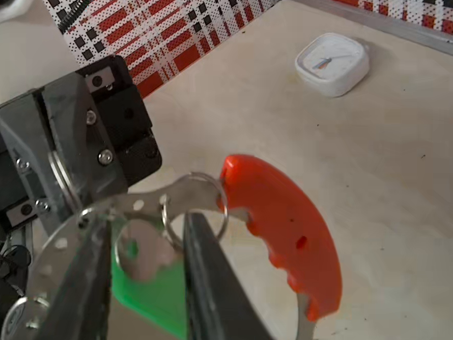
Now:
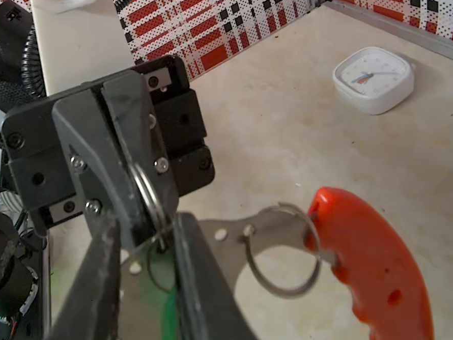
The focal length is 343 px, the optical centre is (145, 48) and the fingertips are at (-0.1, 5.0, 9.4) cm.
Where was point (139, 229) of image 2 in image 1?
[62, 209]
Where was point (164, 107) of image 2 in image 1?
[108, 104]
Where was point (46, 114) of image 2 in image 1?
out of view
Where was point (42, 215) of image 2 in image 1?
[0, 220]
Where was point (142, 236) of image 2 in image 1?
[64, 215]
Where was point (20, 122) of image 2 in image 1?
out of view
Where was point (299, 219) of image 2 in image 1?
[211, 184]
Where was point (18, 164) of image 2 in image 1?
out of view
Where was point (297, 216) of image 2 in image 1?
[209, 182]
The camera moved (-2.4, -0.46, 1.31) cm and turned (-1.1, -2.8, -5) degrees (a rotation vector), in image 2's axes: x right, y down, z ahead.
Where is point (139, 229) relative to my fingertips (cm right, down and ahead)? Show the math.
In image 1: (62, 209)
Lens distortion: small
With the camera's turn undone = (62, 209) rotated by (1.1, 2.8, 5) degrees = (67, 192)
Parallax in x = 67 - 139 = -72 px
Pixels from centre = 67 - 145 = -78 px
Depth = (focal length · move right - pixels from centre · move ahead) / parallax = (343 · (-2.4) - (-78) · 1.31) / (-72) = (-823.2 - (-102.18)) / (-72) = -721.02 / (-72) = 10.0 cm
Right of the camera ≈ -0.2 cm
Down from the camera ≈ 5.0 cm
Offset = (right, down, depth) - fingertips = (-0.2, 5.0, 10.0) - (-0.1, 5.0, 9.4) = (-0.1, 0.0, 0.6) cm
Would closing now pinch that exact spot? maybe
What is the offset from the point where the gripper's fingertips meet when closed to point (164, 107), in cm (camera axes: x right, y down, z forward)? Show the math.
In image 1: (108, 104)
Lens distortion: small
With the camera's turn undone = (108, 104) rotated by (1.1, 2.8, 5) degrees = (121, 94)
Parallax in x = 121 - 164 = -43 px
Pixels from centre = 121 - 145 = -24 px
Depth = (focal length · move right - pixels from centre · move ahead) / parallax = (343 · (-2.4) - (-24) · 1.31) / (-43) = (-823.2 - (-31.44)) / (-43) = -791.76 / (-43) = 18.4 cm
Right of the camera ≈ 1.0 cm
Down from the camera ≈ 3.0 cm
Offset = (right, down, depth) - fingertips = (1.0, 3.0, 18.4) - (-0.1, 5.0, 9.4) = (1.1, -2.0, 9.0) cm
Would closing now pinch that exact spot? no
